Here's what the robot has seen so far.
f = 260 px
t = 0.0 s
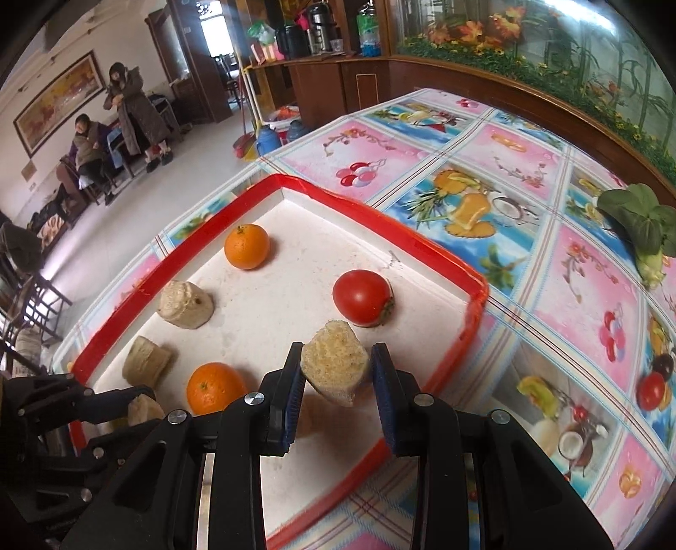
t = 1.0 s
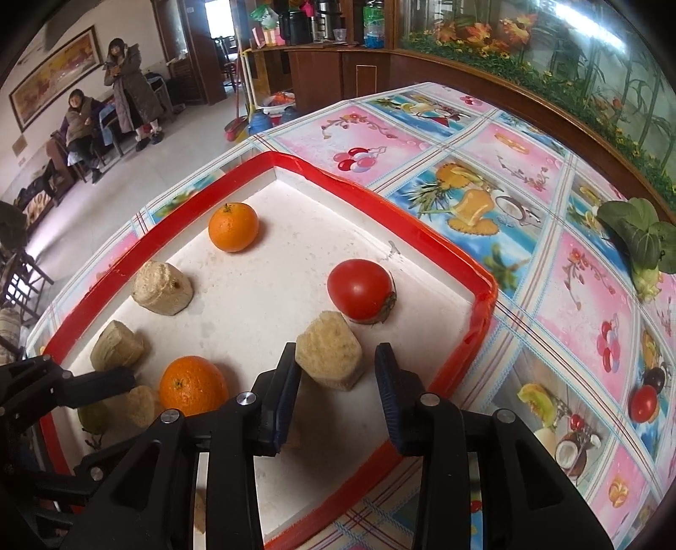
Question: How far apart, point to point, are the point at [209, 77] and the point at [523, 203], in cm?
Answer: 376.6 centimetres

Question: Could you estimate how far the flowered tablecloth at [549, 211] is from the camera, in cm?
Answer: 19.1 centimetres

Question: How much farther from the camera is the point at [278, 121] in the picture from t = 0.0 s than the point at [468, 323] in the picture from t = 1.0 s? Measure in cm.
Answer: 127.7 centimetres

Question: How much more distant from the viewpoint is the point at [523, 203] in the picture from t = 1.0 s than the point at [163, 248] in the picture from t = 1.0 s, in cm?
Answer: 2.7 centimetres

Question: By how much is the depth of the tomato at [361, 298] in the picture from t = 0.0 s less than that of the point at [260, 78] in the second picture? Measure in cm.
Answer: 130.4 centimetres

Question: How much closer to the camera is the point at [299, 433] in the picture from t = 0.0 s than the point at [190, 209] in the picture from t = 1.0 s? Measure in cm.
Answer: 4.6 centimetres

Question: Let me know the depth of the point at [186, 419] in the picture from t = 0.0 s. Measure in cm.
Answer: 6.2 centimetres

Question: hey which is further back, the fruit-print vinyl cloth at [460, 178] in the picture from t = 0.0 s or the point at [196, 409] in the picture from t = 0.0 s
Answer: the fruit-print vinyl cloth at [460, 178] in the picture from t = 0.0 s

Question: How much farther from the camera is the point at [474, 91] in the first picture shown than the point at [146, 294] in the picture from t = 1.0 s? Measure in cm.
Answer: 61.4 centimetres

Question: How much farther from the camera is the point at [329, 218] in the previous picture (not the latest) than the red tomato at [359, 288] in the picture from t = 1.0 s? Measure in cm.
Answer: 8.5 centimetres

